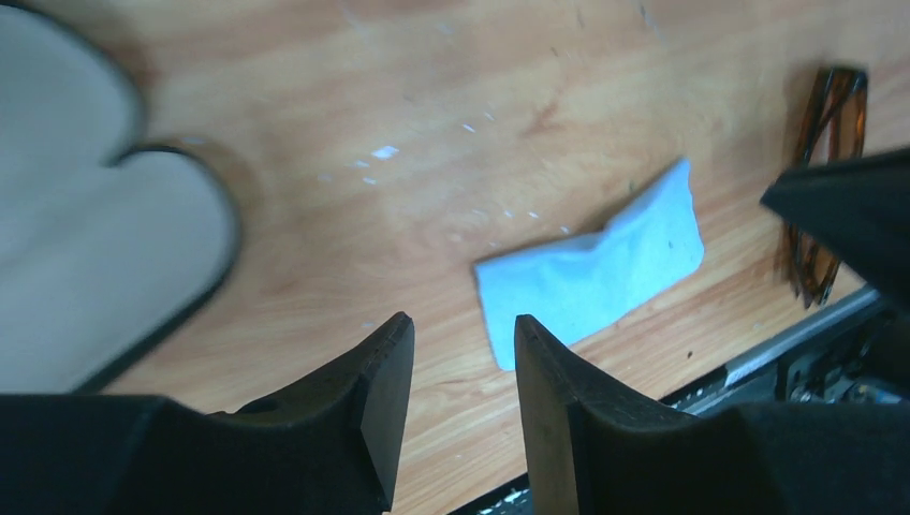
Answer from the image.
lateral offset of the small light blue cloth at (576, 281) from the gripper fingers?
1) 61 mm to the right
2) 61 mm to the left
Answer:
1) 61 mm to the right
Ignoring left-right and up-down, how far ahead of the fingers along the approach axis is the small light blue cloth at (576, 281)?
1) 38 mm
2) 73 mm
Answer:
2) 73 mm
